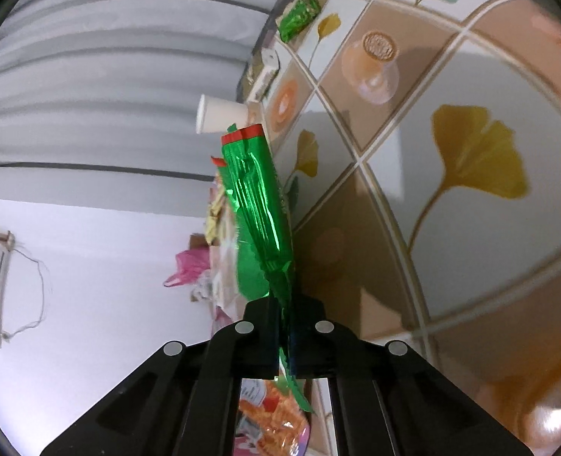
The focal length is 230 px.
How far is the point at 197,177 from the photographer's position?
141.3 cm

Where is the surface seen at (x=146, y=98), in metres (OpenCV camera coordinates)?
(-0.670, -0.643, 0.884)

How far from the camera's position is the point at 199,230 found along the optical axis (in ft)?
4.400

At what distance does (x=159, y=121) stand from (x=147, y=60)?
365 mm

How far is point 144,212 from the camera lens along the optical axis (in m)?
1.159

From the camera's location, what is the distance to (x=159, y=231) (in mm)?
1248

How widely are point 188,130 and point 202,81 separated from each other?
309mm

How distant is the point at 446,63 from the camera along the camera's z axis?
87 mm

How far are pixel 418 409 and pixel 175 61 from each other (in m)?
1.203

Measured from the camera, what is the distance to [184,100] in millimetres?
971

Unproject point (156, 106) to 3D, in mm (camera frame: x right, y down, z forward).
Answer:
(-635, -617, 944)

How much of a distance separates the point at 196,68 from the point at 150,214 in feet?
2.680

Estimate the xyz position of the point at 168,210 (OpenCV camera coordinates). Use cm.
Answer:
(-64.3, -10.0, 122.9)

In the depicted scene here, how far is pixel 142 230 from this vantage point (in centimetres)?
120.4

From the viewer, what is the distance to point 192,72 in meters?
0.853

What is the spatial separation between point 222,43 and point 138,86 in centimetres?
45.5

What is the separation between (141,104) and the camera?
90.4cm
